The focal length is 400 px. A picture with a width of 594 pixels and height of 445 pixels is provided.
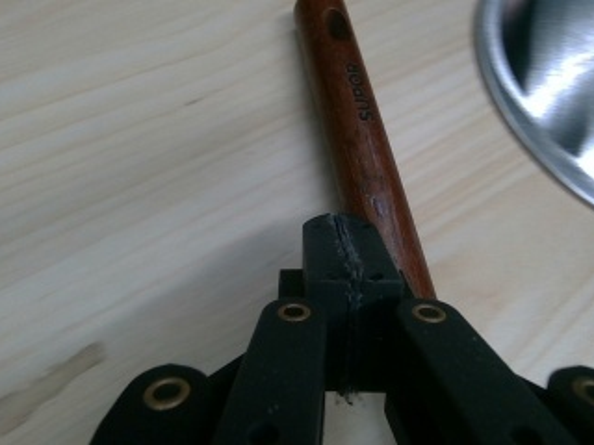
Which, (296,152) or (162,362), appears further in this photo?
(296,152)

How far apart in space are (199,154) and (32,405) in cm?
8.0

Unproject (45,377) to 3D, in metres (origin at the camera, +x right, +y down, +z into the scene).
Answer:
(-0.063, 0.039, 0.101)

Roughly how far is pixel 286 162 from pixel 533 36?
0.370ft

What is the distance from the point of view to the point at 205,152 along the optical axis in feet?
0.419

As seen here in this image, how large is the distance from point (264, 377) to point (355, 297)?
2.6cm

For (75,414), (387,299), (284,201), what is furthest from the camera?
(284,201)

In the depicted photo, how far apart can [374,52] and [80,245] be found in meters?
0.120

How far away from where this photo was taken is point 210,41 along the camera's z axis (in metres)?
0.144

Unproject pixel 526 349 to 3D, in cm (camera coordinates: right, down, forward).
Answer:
(6.8, 3.8, 11.8)

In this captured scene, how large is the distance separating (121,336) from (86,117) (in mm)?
70

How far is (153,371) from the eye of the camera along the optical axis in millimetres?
61

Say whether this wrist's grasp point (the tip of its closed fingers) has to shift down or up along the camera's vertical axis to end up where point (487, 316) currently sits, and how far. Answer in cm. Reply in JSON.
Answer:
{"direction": "down", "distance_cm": 2.1}

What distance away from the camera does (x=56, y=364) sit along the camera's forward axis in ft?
0.335

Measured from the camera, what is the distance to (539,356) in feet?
0.386

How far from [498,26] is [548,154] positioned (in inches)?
2.19

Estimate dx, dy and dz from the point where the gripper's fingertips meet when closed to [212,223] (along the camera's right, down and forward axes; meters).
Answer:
(-0.036, -0.007, 0.006)

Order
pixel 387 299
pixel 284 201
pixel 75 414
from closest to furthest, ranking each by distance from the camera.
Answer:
1. pixel 387 299
2. pixel 75 414
3. pixel 284 201

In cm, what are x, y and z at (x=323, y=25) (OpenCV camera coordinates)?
(0.8, -6.0, 12.1)

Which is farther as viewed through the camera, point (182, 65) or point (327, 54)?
point (182, 65)

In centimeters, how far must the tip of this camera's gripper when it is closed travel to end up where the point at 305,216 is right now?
1.7

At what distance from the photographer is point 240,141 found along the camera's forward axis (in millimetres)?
131

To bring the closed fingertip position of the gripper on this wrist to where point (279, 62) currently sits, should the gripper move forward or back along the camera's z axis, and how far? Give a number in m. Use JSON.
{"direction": "forward", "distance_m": 0.030}

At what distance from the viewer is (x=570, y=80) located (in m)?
0.149

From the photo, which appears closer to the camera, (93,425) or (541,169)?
(93,425)

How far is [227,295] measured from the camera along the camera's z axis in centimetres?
11.3

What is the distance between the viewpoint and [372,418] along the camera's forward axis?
94mm
